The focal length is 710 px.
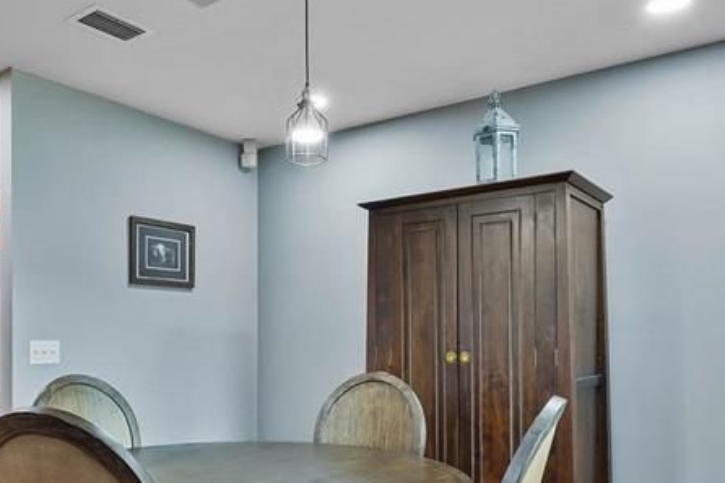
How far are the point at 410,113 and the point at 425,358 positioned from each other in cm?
150

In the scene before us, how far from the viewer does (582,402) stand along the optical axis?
2945mm

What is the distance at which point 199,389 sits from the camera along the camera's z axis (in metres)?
4.03

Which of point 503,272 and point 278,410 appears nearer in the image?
point 503,272

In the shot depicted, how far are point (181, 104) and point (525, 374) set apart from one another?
2252mm

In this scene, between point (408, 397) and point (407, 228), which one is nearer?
point (408, 397)

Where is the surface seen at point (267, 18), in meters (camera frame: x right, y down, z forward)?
(-0.38, -0.84, 2.83)

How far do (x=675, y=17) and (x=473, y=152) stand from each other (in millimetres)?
1081

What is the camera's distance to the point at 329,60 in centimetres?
327

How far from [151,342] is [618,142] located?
100 inches

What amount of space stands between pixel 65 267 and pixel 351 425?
1.67m

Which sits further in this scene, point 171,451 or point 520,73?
point 520,73

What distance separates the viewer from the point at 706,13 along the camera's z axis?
2965 mm

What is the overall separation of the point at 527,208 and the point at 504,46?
0.73 meters

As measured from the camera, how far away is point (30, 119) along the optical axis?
328 cm

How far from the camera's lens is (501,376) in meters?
2.97

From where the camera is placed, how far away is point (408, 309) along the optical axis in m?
3.26

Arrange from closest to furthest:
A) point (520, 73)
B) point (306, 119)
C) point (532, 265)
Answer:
1. point (306, 119)
2. point (532, 265)
3. point (520, 73)

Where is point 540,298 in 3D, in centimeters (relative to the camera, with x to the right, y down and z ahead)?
(70, 24, 293)

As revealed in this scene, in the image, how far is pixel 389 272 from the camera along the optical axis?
3.33 m

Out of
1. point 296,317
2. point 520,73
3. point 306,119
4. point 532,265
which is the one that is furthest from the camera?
point 296,317

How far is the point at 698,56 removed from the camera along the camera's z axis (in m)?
3.29

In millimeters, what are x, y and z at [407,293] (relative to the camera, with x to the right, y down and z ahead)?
(192, 252, 3271)
